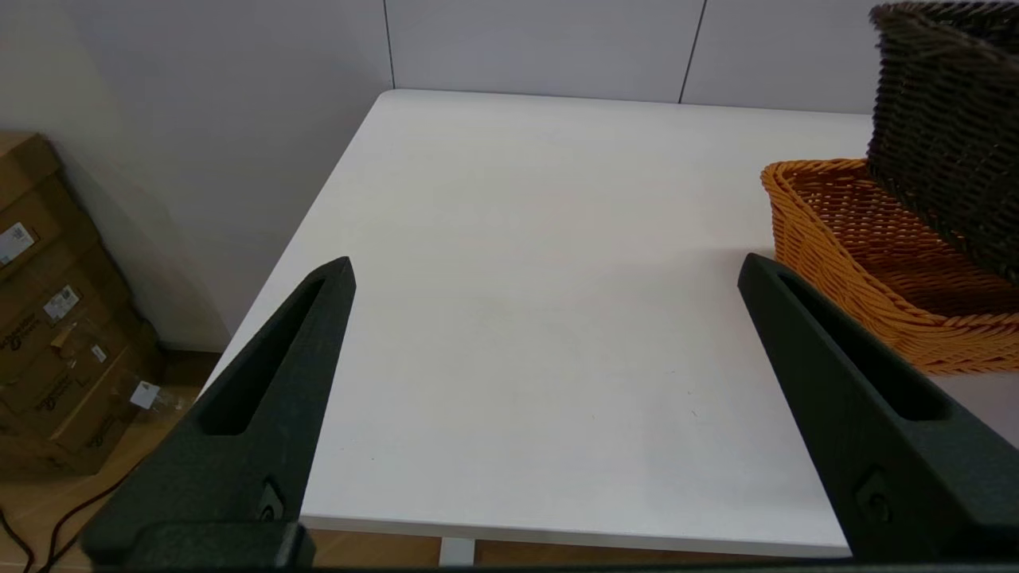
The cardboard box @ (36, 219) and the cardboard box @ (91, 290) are 6.6 inches apart.
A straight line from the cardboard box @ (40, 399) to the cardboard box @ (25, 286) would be 8.0 inches long.
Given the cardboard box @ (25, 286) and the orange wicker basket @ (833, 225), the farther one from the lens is the cardboard box.
